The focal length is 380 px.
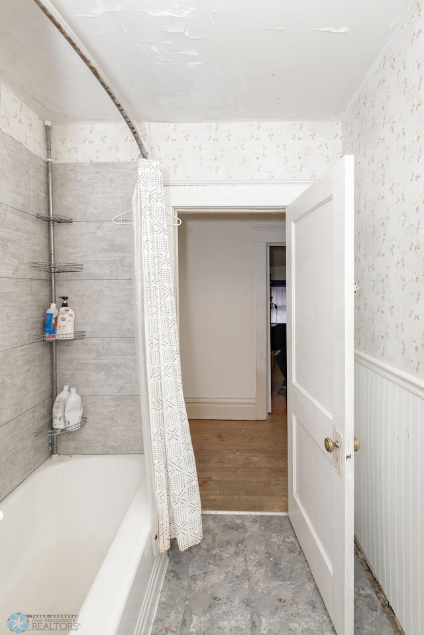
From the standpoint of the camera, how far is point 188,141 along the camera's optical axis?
7.15ft

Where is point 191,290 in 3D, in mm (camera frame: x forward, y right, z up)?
(4125, -226, 291)

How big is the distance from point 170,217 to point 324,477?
1.57 meters

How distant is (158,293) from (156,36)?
1.01m

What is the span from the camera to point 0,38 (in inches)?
56.3

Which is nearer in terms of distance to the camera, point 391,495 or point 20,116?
point 391,495

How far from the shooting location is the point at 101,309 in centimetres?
221

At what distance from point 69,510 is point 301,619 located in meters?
1.29

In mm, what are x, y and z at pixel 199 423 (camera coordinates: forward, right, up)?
(4070, -138, -1136)

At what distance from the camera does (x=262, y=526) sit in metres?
2.23

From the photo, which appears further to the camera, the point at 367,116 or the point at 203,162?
the point at 203,162

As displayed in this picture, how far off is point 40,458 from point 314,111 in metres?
2.43

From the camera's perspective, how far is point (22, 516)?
1.85 m

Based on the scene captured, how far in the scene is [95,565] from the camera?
6.09ft

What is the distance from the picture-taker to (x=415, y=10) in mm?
1291

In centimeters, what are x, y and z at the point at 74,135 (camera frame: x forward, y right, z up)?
(217, -78, 104)

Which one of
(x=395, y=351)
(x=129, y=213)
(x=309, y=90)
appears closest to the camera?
(x=395, y=351)

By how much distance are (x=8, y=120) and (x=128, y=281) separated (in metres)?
0.95

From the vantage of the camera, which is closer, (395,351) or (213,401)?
(395,351)

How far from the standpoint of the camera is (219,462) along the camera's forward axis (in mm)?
3150

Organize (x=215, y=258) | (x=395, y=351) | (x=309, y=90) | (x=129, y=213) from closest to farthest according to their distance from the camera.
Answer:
(x=395, y=351) → (x=309, y=90) → (x=129, y=213) → (x=215, y=258)

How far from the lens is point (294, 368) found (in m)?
2.12

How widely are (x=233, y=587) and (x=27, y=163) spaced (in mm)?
2292
